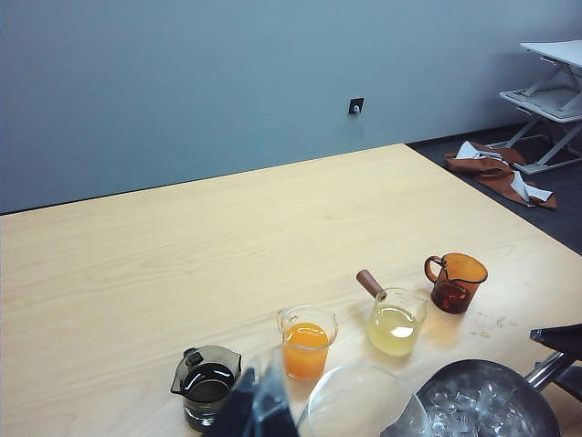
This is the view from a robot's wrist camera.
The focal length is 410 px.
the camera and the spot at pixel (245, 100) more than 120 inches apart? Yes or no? No.
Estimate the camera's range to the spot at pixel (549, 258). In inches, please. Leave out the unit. 26.8
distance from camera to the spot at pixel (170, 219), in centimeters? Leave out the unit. 66.7
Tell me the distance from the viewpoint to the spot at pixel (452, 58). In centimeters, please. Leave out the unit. 254.0
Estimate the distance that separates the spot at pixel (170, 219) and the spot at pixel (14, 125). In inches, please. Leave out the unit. 49.7
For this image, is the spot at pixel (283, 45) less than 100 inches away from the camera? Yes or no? Yes.
